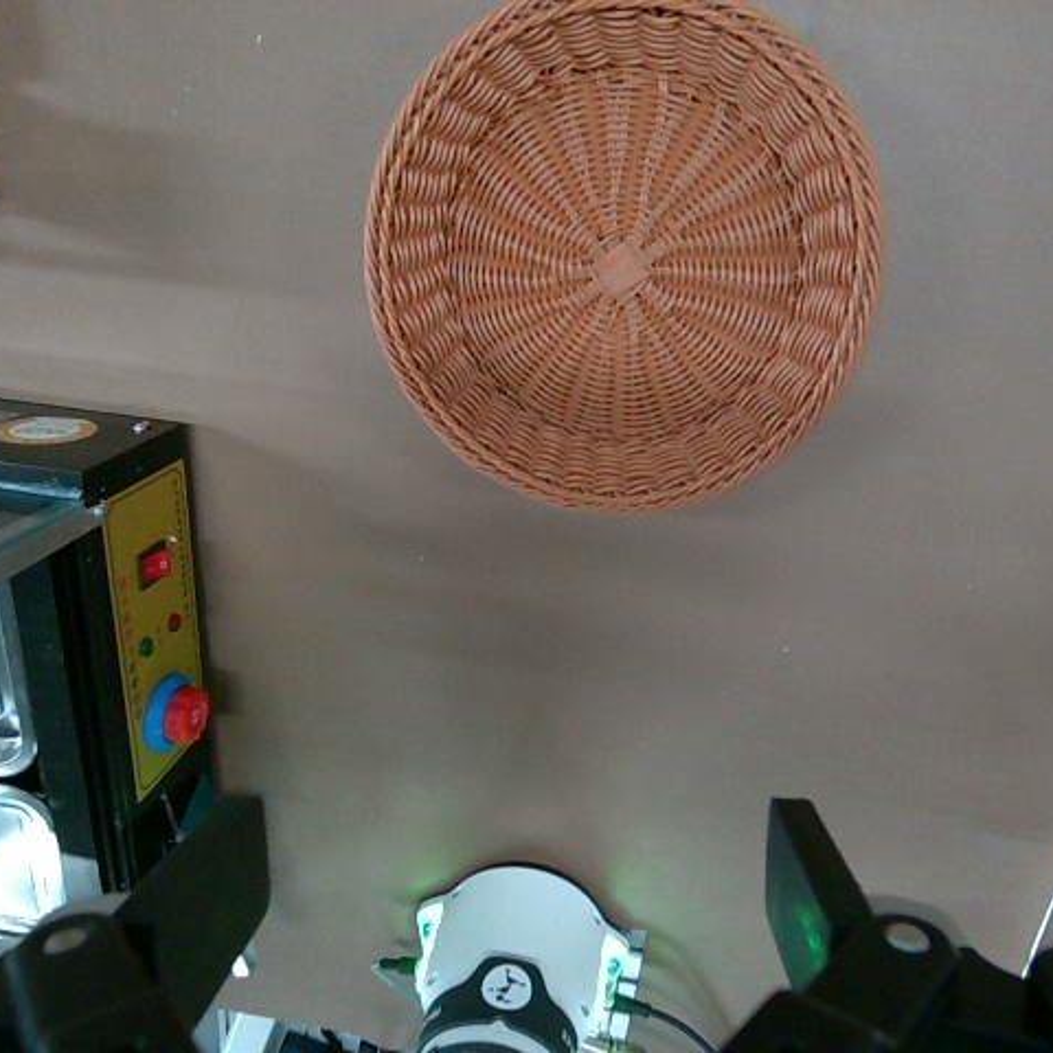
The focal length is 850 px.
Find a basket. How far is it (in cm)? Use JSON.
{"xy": [628, 229], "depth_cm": 51.5}
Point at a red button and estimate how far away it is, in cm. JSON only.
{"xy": [189, 711], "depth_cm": 61.8}
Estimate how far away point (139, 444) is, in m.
0.547
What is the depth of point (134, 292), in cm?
57.1
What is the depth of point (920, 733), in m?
0.637
